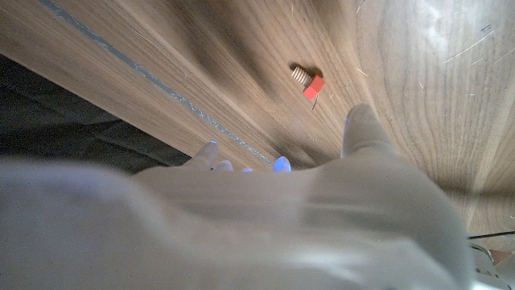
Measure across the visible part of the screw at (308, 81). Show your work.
Actual size ≈ 3.5 cm
Edges: (295, 68), (319, 92)
Size in pixels = √((319 - 295)² + (92 - 68)²) = 34 px
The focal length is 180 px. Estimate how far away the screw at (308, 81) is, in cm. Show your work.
Depth = focal length × actual size / size in pixels = 180 × 3.5 / 34 = 18.5 cm
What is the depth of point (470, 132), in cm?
21.4
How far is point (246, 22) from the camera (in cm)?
16.7
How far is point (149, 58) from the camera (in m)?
0.239
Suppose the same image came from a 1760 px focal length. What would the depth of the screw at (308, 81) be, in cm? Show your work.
Depth = focal length × actual size / size in pixels = 1760 × 3.5 / 34 = 181.2 cm
